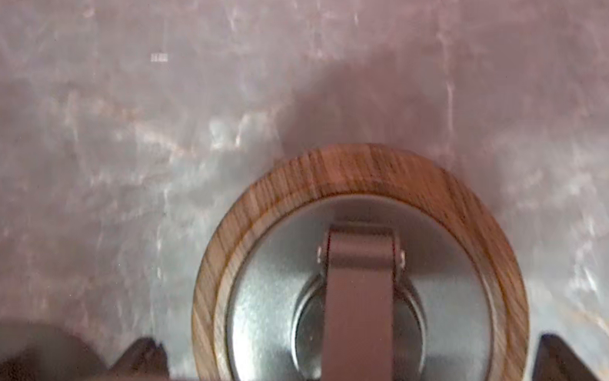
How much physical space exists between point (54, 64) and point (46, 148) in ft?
0.10

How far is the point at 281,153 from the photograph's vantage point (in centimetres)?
18.8

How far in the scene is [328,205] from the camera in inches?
5.68

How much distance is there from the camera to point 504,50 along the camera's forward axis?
0.570ft

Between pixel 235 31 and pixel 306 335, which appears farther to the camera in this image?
pixel 235 31

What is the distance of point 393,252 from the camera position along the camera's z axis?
0.443 ft

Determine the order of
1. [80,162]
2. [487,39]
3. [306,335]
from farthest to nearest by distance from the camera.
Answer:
[80,162]
[487,39]
[306,335]

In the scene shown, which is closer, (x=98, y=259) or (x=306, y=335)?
(x=306, y=335)

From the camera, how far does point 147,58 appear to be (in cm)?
19.1

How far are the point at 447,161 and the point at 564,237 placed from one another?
0.05 metres

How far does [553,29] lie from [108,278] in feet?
0.58

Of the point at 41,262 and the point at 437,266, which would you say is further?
the point at 41,262

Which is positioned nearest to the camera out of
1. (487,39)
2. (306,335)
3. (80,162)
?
(306,335)

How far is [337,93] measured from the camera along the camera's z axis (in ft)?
0.60

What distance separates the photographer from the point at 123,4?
7.49 inches

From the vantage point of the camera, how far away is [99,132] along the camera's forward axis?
0.642 feet

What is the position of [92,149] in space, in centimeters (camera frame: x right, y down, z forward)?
(-7.7, -1.6, 19.7)

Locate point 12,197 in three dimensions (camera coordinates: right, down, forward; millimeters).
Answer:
(-106, 0, 202)

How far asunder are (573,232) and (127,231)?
155mm

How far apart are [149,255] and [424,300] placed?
10.1cm

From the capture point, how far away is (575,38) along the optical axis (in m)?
0.17

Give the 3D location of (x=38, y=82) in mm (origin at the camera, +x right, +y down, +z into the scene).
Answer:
(-99, -39, 197)

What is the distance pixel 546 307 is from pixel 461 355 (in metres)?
0.05
